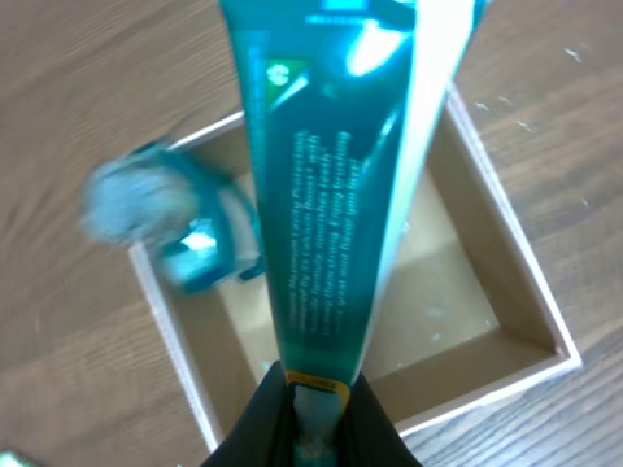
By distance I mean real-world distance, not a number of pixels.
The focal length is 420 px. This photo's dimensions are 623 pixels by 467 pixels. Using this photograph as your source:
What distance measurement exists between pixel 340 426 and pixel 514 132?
0.984 feet

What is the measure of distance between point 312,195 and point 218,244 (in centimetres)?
14.6

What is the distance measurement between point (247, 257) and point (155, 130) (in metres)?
0.168

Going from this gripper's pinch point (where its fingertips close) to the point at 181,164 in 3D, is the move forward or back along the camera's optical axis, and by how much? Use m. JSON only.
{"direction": "forward", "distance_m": 0.099}

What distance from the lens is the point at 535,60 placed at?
313 mm

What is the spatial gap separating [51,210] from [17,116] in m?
0.088

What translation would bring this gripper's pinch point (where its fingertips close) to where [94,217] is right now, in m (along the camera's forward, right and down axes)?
(0.060, -0.079, -0.040)

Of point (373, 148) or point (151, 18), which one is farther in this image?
point (151, 18)

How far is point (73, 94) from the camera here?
1.146 feet

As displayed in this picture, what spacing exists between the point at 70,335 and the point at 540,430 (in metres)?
0.362

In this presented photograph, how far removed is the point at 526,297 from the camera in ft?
0.742

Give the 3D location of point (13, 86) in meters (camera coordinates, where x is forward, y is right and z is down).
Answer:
(0.355, -0.253, -0.125)

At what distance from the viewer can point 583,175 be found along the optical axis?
30.5 cm

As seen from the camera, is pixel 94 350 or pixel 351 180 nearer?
pixel 351 180

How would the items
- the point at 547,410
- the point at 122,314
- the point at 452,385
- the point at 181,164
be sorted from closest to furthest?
the point at 181,164
the point at 452,385
the point at 547,410
the point at 122,314

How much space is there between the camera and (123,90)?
345mm

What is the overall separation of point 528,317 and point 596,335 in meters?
0.105

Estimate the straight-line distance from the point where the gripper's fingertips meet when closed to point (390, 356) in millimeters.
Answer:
227

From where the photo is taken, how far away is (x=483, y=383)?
216 mm

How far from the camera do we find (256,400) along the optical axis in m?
0.073

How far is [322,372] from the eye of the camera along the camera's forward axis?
7.2 centimetres

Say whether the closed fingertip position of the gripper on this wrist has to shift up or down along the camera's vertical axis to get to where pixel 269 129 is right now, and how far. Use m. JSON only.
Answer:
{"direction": "up", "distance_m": 0.047}

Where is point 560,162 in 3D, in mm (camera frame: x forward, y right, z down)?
(307, 182, -52)

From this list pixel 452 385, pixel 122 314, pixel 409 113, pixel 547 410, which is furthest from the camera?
pixel 122 314

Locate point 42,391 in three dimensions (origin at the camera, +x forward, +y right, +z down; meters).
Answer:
(0.334, -0.216, 0.126)

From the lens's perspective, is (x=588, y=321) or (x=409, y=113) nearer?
(x=409, y=113)

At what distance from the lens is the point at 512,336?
0.276 metres
